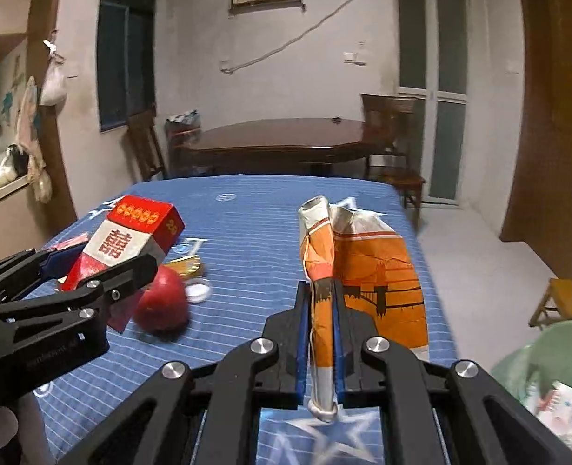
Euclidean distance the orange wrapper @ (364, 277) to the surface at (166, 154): 2.38 meters
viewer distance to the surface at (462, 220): 1.96 meters
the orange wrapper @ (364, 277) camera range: 0.14 meters
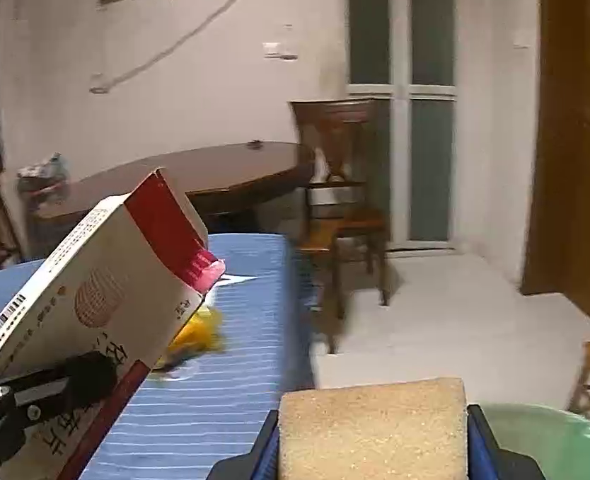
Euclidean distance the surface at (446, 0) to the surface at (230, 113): 1.32 meters
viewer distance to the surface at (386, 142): 2.35 meters
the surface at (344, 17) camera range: 2.08 meters
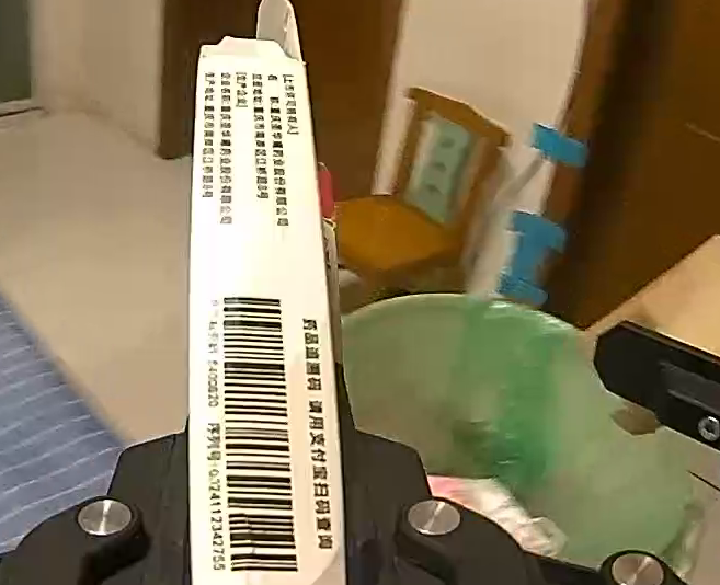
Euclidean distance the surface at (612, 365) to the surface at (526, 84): 1.20 meters
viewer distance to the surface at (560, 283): 1.49 meters
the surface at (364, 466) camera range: 0.09 meters
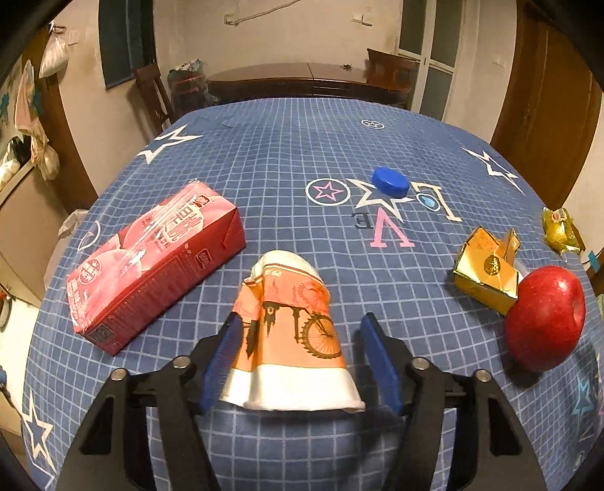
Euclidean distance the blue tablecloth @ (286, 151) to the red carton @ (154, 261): 0.21 meters
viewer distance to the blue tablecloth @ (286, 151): 0.26 meters
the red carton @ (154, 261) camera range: 0.11 meters
